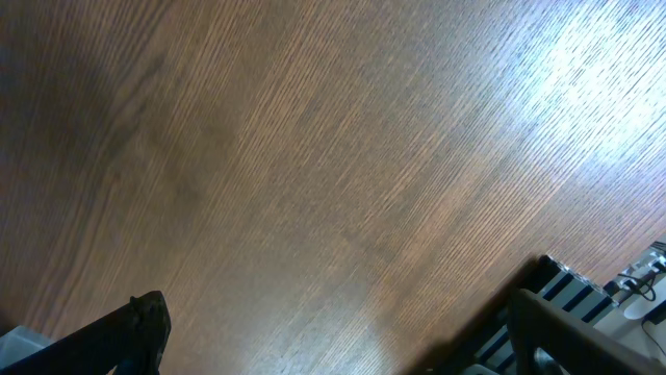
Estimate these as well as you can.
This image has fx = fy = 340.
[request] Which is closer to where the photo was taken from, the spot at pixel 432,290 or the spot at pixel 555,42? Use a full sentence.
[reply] Of the spot at pixel 432,290 and the spot at pixel 555,42, nearest the camera position is the spot at pixel 555,42.
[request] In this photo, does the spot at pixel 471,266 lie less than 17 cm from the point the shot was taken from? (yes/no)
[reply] No.
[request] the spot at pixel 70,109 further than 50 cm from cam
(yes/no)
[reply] No.
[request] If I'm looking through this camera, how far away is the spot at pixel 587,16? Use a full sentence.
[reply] The z-distance from the camera to the spot at pixel 587,16 is 20.7 cm.
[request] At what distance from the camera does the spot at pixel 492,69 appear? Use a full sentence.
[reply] The picture puts the spot at pixel 492,69 at a depth of 22.1 cm.
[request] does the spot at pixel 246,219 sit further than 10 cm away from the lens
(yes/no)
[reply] Yes.
